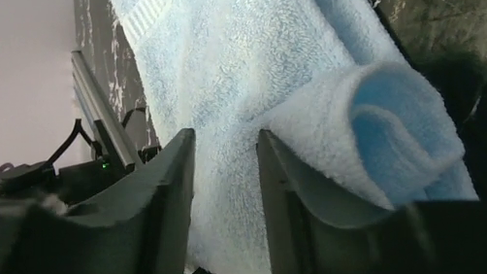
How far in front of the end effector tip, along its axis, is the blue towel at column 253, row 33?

3.1 cm.

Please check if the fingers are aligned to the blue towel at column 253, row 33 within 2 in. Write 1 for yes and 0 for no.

1

